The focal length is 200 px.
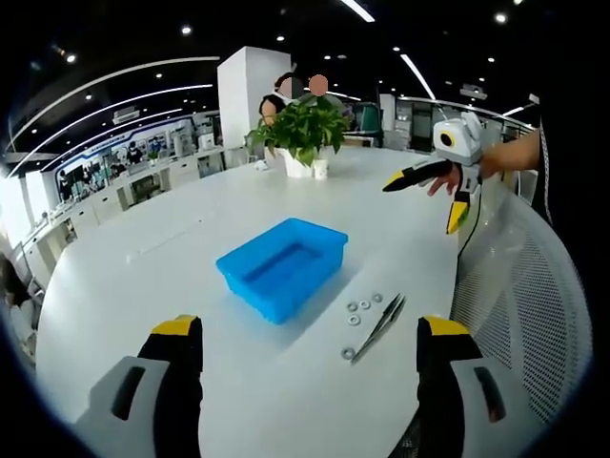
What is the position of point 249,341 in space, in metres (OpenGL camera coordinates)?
(-0.069, -0.133, -0.206)

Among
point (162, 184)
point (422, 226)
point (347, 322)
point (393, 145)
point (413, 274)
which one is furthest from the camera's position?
point (393, 145)

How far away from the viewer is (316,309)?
247 millimetres

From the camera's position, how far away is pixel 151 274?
0.307 m

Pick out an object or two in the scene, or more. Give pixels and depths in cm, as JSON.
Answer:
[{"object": "tweezers", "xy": [378, 324], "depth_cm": 21.5}, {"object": "blue container", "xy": [282, 264], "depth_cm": 32.7}]

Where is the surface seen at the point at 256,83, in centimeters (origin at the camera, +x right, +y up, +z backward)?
(-90.4, 259.9, -280.7)

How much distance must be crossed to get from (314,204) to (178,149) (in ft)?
10.708

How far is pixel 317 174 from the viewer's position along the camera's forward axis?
30.26 inches

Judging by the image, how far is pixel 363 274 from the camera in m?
0.299

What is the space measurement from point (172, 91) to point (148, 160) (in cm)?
184.7

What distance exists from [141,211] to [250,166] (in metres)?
0.674

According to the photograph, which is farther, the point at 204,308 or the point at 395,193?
the point at 395,193

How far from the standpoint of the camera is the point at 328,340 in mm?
205

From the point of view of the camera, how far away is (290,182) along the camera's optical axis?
0.743 metres

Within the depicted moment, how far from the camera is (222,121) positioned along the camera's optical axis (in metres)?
3.345

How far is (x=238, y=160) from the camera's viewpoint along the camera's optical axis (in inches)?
128.08

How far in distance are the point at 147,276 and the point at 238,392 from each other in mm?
304

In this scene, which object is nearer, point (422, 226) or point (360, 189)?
point (422, 226)
